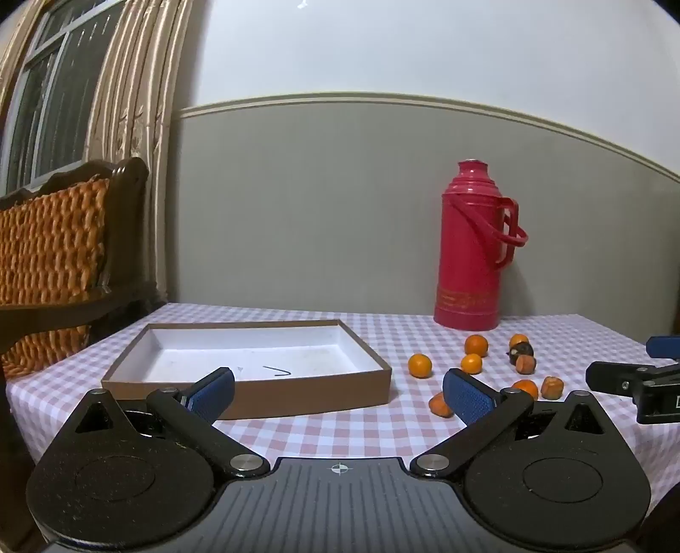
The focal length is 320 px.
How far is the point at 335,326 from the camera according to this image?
0.536 metres

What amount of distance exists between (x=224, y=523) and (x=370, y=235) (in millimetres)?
758

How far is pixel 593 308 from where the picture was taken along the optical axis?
75.7cm

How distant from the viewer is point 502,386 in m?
0.385

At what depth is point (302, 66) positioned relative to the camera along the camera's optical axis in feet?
2.351

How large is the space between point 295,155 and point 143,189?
0.425m

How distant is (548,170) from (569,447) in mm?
918

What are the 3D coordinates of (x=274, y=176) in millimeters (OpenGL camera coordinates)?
(-165, 295, -759)

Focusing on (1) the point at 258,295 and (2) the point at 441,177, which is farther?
(1) the point at 258,295

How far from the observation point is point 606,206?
27.54 inches

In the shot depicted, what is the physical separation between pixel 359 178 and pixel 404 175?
0.113m

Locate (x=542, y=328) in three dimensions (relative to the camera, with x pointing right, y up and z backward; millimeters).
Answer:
(475, -84, -635)

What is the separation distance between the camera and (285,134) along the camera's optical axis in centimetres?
73.7

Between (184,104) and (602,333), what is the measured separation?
4.293 ft

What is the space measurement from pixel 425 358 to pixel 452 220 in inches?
13.35

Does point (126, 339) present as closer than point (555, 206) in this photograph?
Yes

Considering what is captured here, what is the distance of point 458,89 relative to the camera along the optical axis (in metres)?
0.700

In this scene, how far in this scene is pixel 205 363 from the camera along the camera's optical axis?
1.410ft

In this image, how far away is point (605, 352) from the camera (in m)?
0.460

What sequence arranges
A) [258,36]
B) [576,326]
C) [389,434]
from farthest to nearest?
[258,36] > [576,326] > [389,434]

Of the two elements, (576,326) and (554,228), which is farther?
(554,228)

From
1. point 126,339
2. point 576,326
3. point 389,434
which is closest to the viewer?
point 389,434

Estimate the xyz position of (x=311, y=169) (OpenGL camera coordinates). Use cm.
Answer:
(-7.0, 30.7, -75.0)
